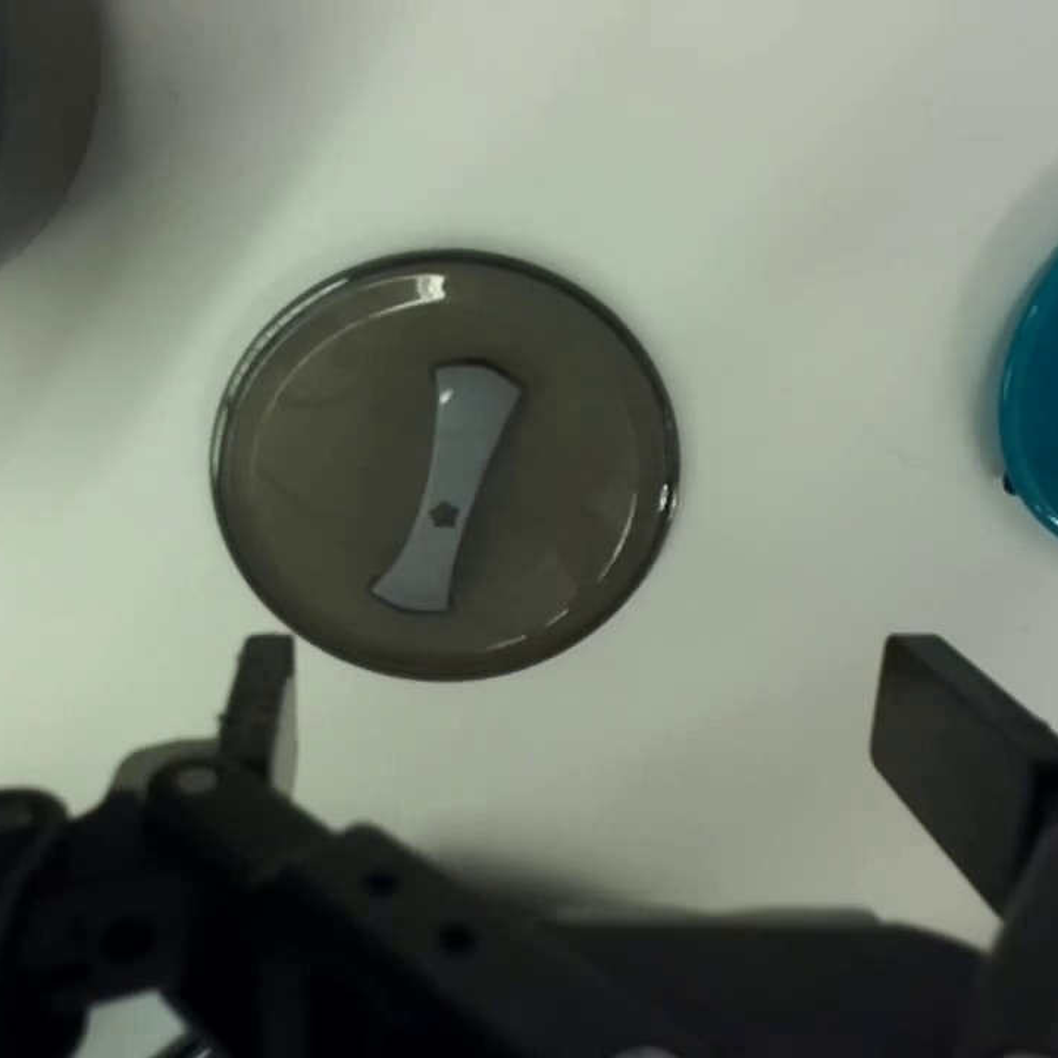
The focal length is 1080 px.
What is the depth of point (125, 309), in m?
0.25
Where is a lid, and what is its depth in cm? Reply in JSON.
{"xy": [444, 465], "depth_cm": 25.8}
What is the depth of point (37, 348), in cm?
25.2
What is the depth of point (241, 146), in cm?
23.0
